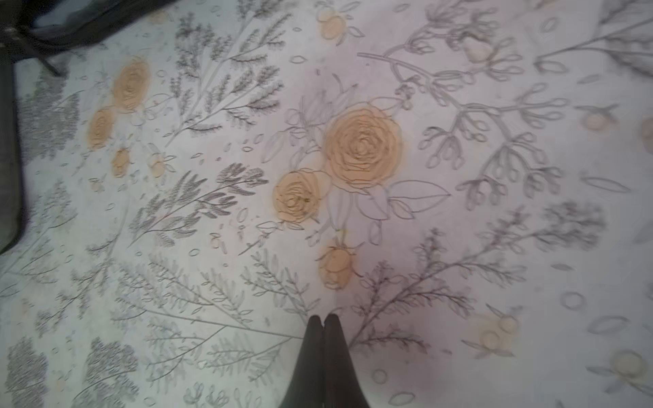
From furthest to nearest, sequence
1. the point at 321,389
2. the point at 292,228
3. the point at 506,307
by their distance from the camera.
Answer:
the point at 292,228 > the point at 506,307 > the point at 321,389

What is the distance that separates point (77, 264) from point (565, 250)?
29.7 centimetres

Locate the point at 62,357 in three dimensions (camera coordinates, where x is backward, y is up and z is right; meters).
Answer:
(-0.169, -0.107, -0.192)

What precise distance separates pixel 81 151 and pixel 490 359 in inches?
11.81

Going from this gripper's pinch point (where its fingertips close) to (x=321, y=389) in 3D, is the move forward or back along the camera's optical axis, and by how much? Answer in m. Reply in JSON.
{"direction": "back", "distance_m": 0.032}

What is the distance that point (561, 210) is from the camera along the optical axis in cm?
9.1

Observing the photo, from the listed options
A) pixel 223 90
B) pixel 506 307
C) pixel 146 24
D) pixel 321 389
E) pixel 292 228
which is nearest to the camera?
pixel 321 389

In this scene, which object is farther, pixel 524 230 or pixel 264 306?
pixel 264 306

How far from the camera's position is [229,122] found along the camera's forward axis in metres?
0.14

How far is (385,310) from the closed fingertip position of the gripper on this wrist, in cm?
3.1

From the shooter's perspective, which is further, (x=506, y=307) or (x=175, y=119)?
(x=175, y=119)

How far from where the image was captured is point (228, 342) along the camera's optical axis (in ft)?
0.43

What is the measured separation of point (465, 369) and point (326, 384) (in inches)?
2.71

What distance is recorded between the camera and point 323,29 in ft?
0.43

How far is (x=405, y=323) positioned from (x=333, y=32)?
146mm

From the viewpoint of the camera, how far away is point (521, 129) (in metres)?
0.10

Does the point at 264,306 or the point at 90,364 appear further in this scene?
the point at 90,364

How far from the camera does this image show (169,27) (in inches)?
6.71

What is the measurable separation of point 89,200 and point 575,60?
30.4 centimetres

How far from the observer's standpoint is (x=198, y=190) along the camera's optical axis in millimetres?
147

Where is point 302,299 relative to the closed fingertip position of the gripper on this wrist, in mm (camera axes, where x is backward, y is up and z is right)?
(-24, 4, -11)

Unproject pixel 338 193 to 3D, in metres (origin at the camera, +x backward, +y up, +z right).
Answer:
(-0.119, 0.004, 0.008)

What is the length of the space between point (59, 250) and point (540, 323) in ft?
1.02

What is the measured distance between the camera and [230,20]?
15.3 cm

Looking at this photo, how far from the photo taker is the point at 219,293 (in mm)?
135

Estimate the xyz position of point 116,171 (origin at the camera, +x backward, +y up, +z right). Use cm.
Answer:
(-17.2, 2.1, -15.6)

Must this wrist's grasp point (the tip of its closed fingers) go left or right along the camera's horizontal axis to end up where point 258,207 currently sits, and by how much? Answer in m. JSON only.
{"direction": "left", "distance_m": 0.038}
